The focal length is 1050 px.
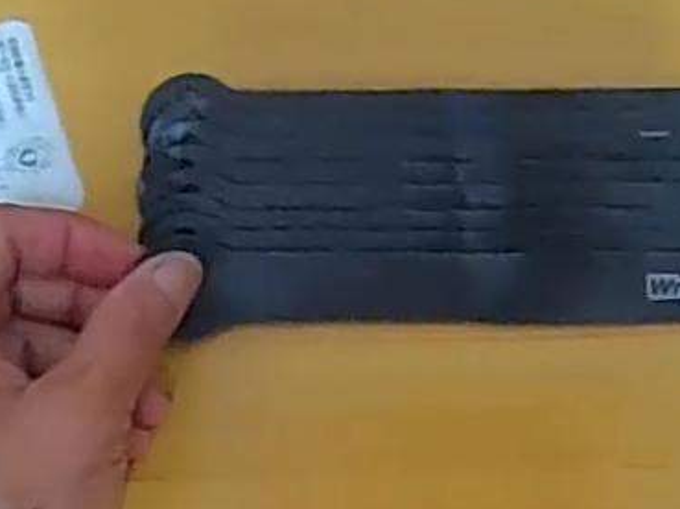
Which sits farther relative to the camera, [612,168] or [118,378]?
[612,168]

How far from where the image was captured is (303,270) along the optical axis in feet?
0.944

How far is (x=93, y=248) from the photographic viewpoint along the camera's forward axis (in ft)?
0.889

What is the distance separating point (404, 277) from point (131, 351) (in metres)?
0.080

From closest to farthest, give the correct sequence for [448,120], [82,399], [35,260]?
1. [82,399]
2. [35,260]
3. [448,120]

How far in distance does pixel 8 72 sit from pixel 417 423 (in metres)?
0.153

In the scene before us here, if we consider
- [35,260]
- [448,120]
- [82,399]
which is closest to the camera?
[82,399]

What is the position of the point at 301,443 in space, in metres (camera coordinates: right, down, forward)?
(-0.011, 0.053, 0.293)

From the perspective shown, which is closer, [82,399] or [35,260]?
[82,399]

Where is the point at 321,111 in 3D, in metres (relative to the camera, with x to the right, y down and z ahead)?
(-0.005, -0.040, 0.295)

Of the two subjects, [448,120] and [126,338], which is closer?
[126,338]

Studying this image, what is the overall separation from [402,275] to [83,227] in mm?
85

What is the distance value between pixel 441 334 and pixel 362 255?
0.032m

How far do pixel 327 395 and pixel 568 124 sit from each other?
101 millimetres

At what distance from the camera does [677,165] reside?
0.921 feet

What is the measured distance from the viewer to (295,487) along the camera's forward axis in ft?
0.964

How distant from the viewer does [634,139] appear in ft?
0.933

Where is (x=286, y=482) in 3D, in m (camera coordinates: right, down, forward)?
(-0.015, 0.064, 0.293)

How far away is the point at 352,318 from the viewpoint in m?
0.293

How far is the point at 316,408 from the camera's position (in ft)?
0.963

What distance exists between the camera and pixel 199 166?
0.950ft

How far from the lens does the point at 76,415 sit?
233 mm

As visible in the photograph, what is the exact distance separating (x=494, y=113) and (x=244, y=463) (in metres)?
0.120
